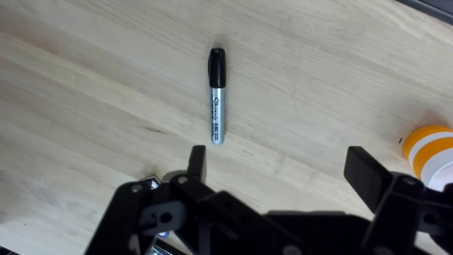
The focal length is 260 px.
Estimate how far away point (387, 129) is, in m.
0.351
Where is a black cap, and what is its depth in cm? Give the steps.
Pixel: (217, 58)
Endpoints: (216, 47), (217, 87)
Span in the image = √((217 - 216)² + (87 - 47)²) = 40 px
Real span ≈ 5.1 cm
Depth = focal length · real span / span in the image = 260 · 5.1 / 40 = 33.1 cm
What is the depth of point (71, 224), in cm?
57.9
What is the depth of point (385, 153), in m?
0.366
